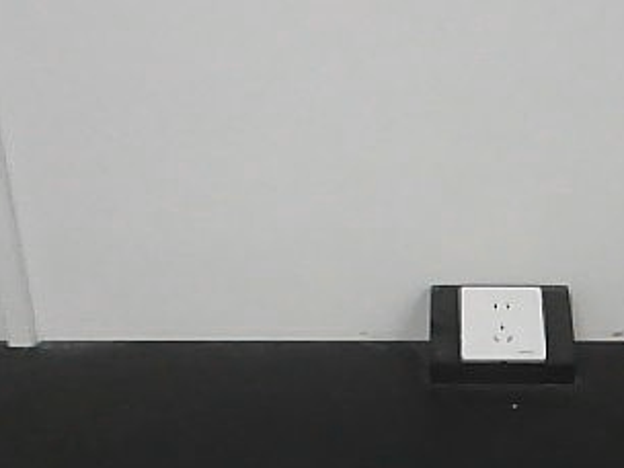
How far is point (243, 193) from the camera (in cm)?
102.3
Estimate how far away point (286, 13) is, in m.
0.949
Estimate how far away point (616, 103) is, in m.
0.988
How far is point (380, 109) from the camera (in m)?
0.991
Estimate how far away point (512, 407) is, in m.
0.994
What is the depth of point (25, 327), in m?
1.083
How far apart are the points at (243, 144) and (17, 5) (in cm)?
24.3
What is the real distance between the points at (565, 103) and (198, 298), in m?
0.433
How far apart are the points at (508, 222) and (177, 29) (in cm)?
37.6
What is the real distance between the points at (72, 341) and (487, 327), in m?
0.454
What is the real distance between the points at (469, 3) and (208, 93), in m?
0.266
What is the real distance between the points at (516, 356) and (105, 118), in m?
0.469
